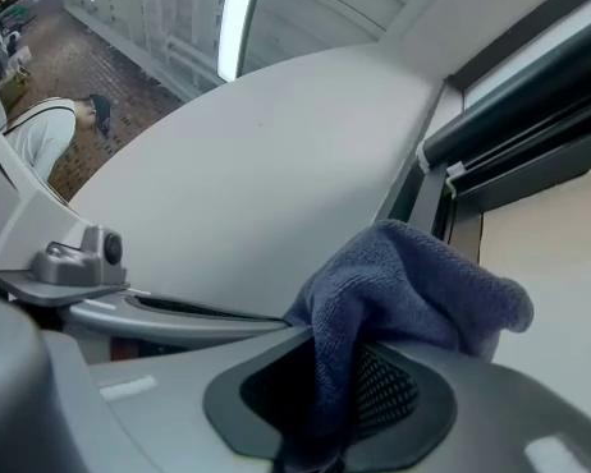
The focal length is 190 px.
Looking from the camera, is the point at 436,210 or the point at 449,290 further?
the point at 436,210

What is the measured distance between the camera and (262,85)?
9.51 inches

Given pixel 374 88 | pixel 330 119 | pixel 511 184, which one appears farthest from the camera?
pixel 374 88

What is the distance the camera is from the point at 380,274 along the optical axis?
8.1 centimetres

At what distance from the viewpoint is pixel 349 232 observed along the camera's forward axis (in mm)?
218

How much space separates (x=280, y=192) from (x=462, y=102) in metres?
0.766

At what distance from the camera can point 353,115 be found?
0.279 m

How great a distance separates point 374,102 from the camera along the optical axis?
311 mm

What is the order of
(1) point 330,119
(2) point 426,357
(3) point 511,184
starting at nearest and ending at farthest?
(2) point 426,357
(3) point 511,184
(1) point 330,119

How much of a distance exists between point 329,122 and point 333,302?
268mm

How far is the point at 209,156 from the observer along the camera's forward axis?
0.647 feet

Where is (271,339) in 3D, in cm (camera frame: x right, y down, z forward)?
(-1.2, 4.7, 8.5)

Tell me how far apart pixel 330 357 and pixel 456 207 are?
0.565 feet

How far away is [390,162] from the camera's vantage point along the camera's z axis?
0.271 m

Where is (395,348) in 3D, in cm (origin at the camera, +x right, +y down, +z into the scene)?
(4.0, 4.8, 6.7)

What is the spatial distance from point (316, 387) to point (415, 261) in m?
0.085

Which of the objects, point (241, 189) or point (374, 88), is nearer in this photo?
point (241, 189)

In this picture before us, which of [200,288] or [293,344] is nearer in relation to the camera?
[293,344]

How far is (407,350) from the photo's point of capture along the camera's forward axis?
6.3 centimetres

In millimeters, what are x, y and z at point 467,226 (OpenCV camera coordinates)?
(164, -10, 141)

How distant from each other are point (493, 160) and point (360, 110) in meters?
0.245

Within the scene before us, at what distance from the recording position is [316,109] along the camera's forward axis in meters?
0.258

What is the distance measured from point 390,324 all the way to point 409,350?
1.8cm
